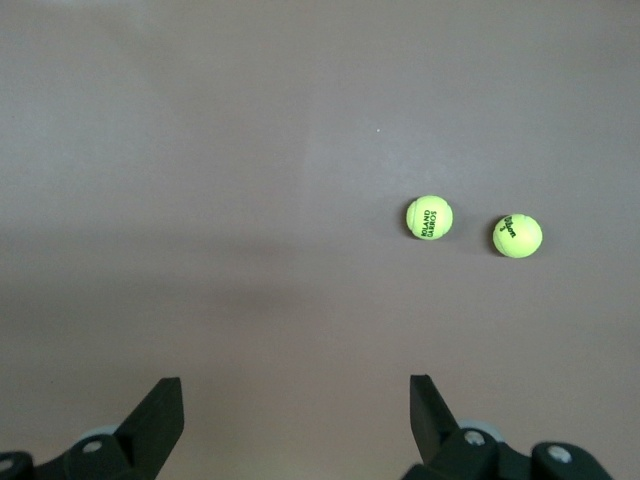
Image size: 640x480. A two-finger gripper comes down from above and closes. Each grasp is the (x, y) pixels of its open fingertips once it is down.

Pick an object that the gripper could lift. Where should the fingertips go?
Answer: [[421, 244], [432, 189]]

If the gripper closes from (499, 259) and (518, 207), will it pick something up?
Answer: Yes

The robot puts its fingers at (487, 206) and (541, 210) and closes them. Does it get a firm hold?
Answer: No

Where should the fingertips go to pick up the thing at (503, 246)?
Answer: [[508, 262], [521, 208]]

